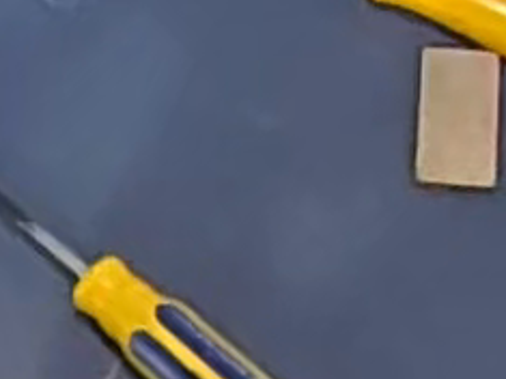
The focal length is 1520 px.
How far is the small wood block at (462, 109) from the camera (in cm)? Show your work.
Endpoints: (459, 46), (453, 188)
Actual size ≈ 6.1 cm
Size in pixels = sqrt((459 - 453)^2 + (188 - 46)^2) = 142 px
Distance = focal length * actual size / size in pixels = 1520 * 6.1 / 142 = 65.3 cm
